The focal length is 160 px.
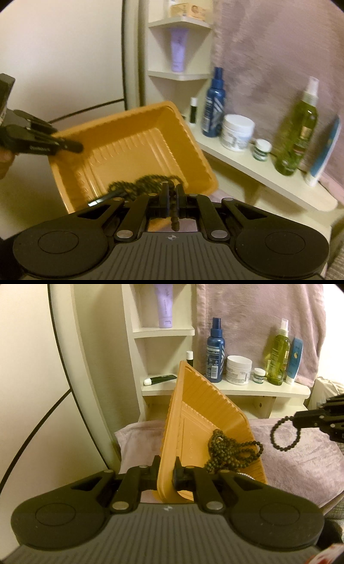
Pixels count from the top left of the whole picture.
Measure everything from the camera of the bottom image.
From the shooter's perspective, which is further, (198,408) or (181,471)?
(198,408)

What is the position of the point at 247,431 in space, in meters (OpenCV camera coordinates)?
(0.168, 0.023, 0.310)

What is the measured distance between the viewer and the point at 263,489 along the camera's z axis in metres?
0.061

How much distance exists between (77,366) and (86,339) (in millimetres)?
76

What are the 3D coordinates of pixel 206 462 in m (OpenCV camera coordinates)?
(0.064, 0.071, 0.259)

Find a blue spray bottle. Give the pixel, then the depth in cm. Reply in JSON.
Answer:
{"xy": [215, 355], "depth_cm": 31.5}

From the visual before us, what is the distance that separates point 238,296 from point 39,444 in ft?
1.832

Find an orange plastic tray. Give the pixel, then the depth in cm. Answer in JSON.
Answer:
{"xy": [193, 405], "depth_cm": 32.7}

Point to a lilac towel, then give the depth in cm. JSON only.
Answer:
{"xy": [301, 456], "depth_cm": 27.6}

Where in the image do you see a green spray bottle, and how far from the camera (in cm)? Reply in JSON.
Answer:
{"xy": [278, 357], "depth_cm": 30.5}

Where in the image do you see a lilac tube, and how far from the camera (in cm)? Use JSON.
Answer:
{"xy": [164, 305], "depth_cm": 25.3}

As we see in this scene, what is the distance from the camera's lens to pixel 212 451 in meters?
0.282

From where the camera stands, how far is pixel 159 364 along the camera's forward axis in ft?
1.302

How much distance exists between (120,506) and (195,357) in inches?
14.83

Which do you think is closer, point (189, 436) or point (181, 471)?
point (181, 471)

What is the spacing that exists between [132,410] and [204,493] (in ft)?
1.510

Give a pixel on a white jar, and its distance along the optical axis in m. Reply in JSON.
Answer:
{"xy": [238, 369], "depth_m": 0.323}

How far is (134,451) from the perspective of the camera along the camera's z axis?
336 millimetres

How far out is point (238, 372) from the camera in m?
0.327

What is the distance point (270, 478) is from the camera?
0.828 feet

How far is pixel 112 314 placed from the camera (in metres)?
0.313

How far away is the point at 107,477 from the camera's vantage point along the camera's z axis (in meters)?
0.079
